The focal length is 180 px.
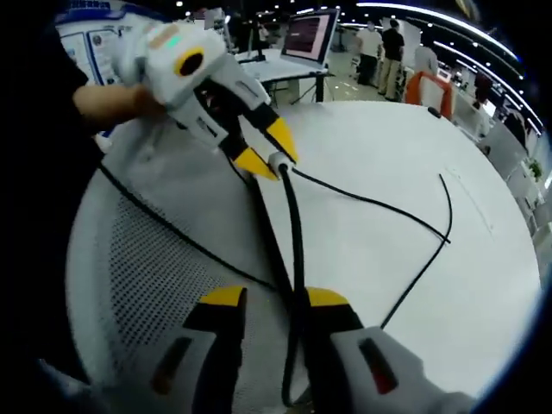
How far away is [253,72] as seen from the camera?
1.664ft

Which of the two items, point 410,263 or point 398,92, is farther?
point 398,92

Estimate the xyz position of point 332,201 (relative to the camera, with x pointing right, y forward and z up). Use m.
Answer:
(0.107, 0.332, 0.013)

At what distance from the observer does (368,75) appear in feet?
9.569

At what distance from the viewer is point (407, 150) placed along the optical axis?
0.418m

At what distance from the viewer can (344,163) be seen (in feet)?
1.287

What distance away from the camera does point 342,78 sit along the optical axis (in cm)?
346.0

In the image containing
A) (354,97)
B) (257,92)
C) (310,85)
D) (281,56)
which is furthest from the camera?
(354,97)

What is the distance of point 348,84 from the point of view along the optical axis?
10.234ft

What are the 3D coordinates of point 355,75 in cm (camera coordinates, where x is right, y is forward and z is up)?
(218.4, 363.1, 363.2)

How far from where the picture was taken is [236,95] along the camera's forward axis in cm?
13.9

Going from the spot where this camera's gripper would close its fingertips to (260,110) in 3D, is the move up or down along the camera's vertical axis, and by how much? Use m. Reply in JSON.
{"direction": "up", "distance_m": 0.153}

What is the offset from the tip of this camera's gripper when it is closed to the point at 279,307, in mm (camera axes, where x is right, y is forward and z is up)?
(2, 111, -83)

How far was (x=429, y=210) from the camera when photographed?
11.66 inches

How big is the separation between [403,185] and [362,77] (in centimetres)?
435.6

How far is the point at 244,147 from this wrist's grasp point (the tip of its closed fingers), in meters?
0.129

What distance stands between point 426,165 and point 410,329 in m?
0.435

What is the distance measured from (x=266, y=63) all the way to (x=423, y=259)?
860 millimetres

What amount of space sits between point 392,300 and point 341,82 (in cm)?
449.2

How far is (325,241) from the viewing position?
0.943 feet

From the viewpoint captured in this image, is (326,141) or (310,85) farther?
(310,85)

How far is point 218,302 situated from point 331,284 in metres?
0.205

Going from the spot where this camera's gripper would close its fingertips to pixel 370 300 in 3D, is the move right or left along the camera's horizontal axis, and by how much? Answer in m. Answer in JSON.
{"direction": "right", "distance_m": 0.138}

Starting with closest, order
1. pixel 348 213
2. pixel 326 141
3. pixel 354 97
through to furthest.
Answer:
pixel 348 213, pixel 326 141, pixel 354 97

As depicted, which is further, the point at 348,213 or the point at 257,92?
the point at 348,213

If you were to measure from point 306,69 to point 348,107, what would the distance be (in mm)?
229

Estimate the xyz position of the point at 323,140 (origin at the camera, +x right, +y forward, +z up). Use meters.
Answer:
(0.128, 0.450, 0.182)
